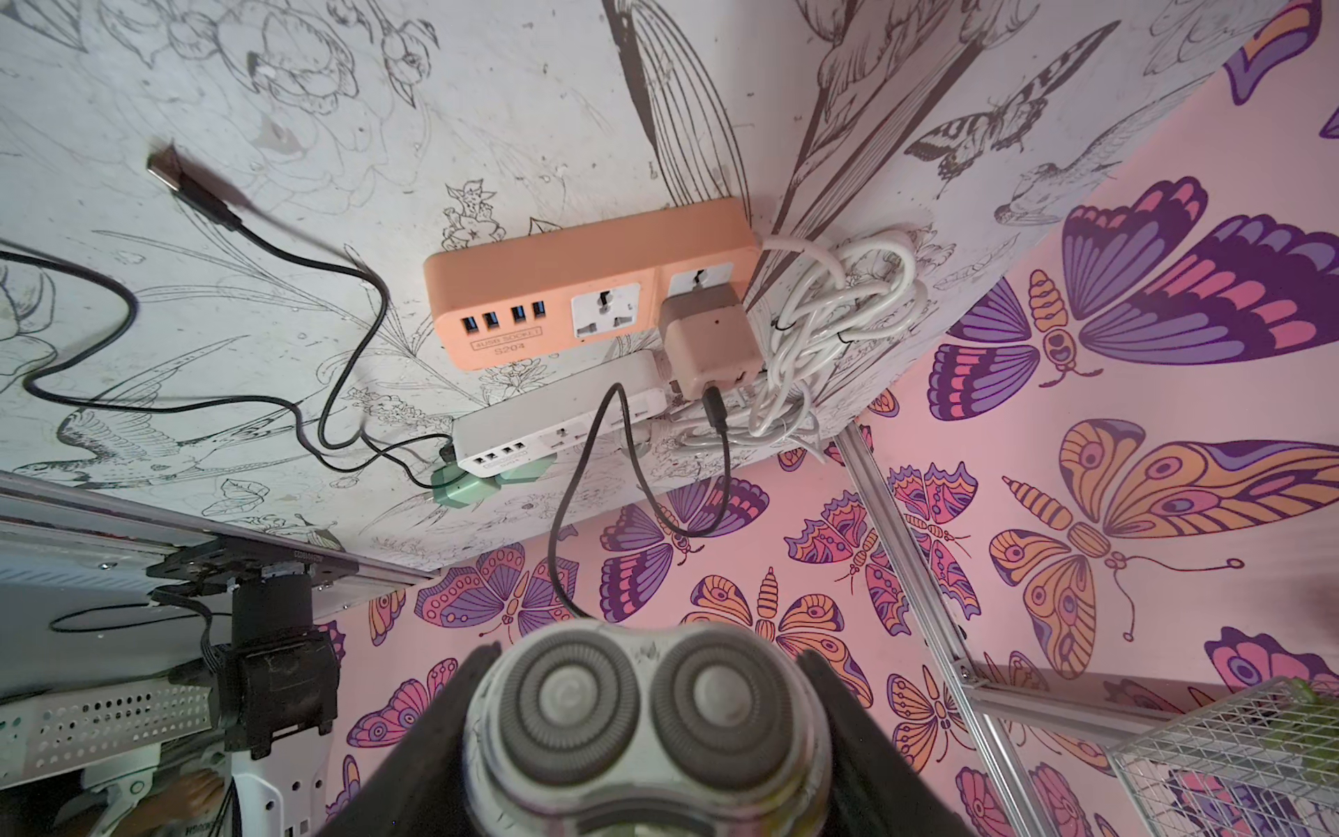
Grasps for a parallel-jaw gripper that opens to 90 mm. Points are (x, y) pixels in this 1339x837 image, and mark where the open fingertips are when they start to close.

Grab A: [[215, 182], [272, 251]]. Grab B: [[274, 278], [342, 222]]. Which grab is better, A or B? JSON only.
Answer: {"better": "B", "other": "slips"}

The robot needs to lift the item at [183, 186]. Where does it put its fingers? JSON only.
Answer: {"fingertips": [[239, 250], [287, 211]]}

